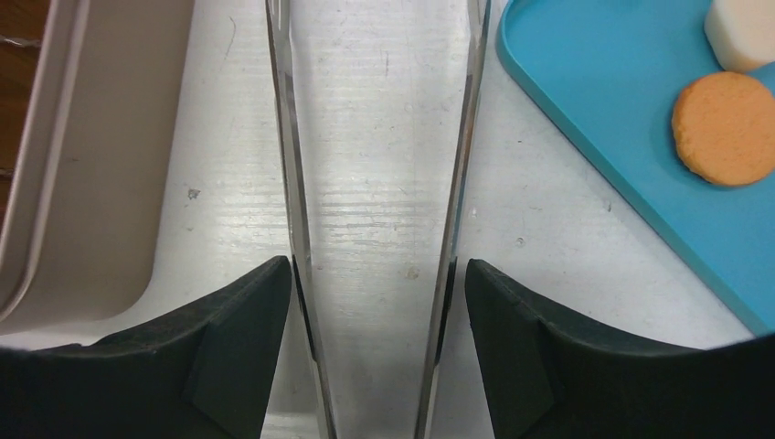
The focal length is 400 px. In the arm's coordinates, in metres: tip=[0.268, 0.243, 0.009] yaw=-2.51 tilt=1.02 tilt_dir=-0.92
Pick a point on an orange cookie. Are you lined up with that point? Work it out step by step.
Orange cookie: at (725, 104)
Going straight down, the gripper lands at: (377, 267)
Offset right in the image ~ 0.132 m
Offset up in the image ~ 0.060 m
Image right, in the arm's axes = (cos(yaw), sin(yaw)) = (cos(-2.51), sin(-2.51)) = (-0.807, -0.590)
Image up, in the arm's axes = (-sin(yaw), cos(yaw)) = (0.590, -0.807)
Move = offset right * image right + offset up * image up = 0.132 * (-0.807, -0.590) + 0.060 * (0.590, -0.807) = (-0.071, -0.126) m
Goal = tip + move = (0.268, 0.243) + (-0.071, -0.126) = (0.197, 0.117) m
Distance to move = sqrt((-0.071)**2 + (-0.126)**2) = 0.145 m
Lined up (within 0.02 m)? 0.145 >= 0.02, so no
